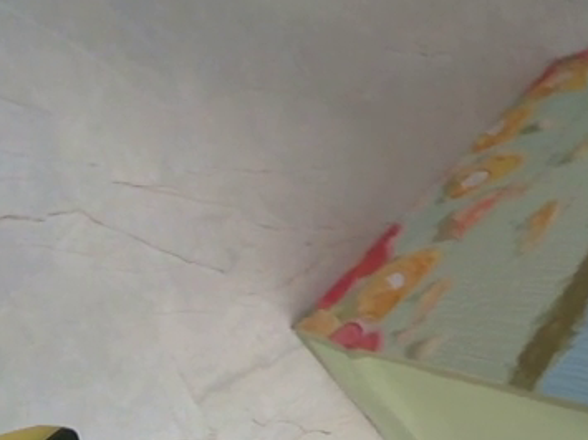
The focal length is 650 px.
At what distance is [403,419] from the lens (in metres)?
0.235

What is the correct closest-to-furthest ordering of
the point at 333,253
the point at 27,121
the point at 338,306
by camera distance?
the point at 27,121 < the point at 338,306 < the point at 333,253

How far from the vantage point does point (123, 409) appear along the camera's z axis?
0.248 m

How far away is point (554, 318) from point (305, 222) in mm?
143

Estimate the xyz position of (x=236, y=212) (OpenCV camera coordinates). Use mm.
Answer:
(-23, -3, 268)

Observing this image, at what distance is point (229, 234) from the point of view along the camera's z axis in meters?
0.267

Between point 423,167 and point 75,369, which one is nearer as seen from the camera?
point 75,369

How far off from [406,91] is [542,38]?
9.5cm

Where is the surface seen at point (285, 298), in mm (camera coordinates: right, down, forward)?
(-3, 33, 275)

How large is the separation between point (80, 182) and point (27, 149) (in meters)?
0.021

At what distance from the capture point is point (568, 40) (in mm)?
345

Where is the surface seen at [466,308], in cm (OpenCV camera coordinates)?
(5.0, 2.6, 18.6)

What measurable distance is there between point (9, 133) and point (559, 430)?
20.2 cm

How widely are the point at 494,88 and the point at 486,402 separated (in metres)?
0.206

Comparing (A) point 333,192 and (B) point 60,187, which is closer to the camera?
(B) point 60,187

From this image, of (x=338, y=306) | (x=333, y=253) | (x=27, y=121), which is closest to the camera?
(x=27, y=121)

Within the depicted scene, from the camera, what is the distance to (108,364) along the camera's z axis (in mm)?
247

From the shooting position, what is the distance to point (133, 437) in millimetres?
249

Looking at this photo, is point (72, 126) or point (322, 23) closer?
point (72, 126)

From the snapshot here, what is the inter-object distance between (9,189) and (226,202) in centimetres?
7.8

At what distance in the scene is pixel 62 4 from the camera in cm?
24.6

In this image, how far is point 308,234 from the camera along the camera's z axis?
11.02 inches

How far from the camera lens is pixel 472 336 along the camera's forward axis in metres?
0.171
